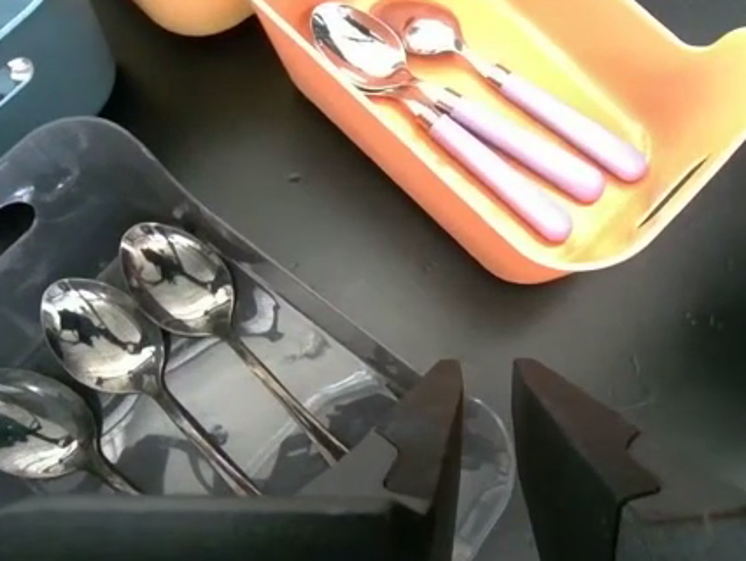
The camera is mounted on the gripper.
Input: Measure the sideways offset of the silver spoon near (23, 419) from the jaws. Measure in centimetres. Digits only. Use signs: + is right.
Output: -16.9
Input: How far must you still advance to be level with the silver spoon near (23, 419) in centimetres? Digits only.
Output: 9.0
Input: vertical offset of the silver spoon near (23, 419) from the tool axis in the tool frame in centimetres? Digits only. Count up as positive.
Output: -6.9
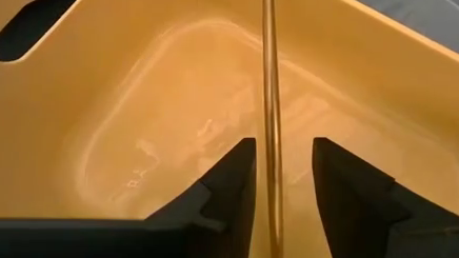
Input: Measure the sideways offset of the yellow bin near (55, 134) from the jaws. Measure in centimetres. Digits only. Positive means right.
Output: -9.1
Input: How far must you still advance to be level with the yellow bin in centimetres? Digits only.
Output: 2.8
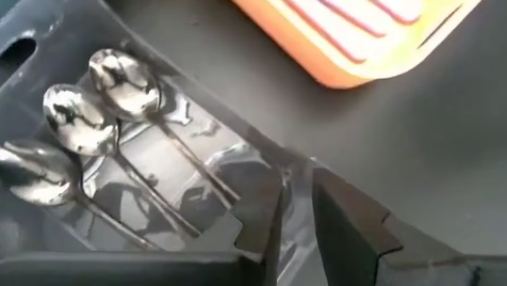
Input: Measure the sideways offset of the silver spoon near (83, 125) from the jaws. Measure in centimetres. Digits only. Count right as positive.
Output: -12.8
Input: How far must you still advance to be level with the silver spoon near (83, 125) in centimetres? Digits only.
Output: 11.4
